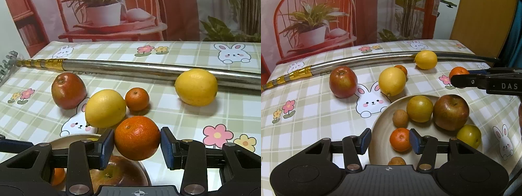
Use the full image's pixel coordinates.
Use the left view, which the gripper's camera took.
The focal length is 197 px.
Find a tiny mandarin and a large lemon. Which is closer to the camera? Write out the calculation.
Tiny mandarin: pixel (137, 99), depth ≈ 29.1 cm
Large lemon: pixel (106, 108), depth ≈ 26.2 cm
Depths: 26.2 < 29.1
Closer to the camera: large lemon
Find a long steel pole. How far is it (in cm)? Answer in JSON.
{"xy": [146, 68], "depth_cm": 34.8}
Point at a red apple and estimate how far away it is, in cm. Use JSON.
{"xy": [69, 90], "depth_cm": 31.8}
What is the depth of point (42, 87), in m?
0.422
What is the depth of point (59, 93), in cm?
31.3
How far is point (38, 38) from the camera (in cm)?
83.2
